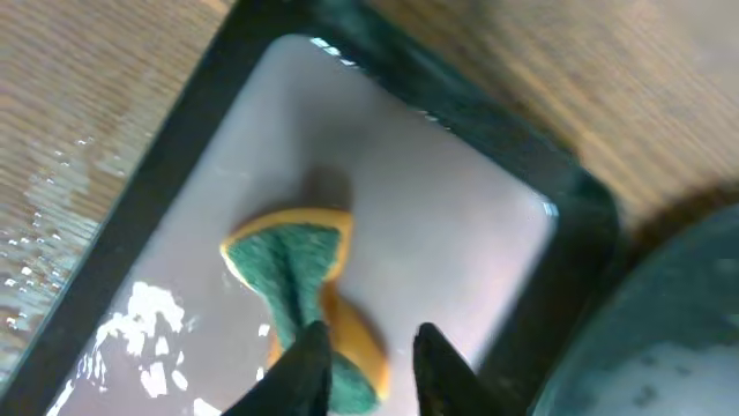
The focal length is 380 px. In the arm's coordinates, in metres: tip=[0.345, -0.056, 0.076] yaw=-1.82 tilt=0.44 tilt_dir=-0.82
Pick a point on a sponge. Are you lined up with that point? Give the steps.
Sponge: pixel (293, 260)
Spot straight below the gripper: (329, 271)
Offset right in the picture ~ -0.015 m
Offset up in the picture ~ 0.006 m
Picture right, in the arm's axes = (cos(yaw), sin(yaw)) = (cos(-1.82), sin(-1.82)) = (-0.247, -0.969)
Picture up, in the arm's axes = (-sin(yaw), cos(yaw)) = (0.969, -0.247)
Move = offset right * picture right + offset up * picture up = -0.015 * (-0.247, -0.969) + 0.006 * (0.969, -0.247) = (0.010, 0.013) m
Goal = tip + move = (0.345, -0.056) + (0.010, 0.013) = (0.355, -0.043) m
Length of the move = sqrt(0.010**2 + 0.013**2) = 0.016 m
Lined up (within 0.02 m)? 0.016 < 0.02, so yes
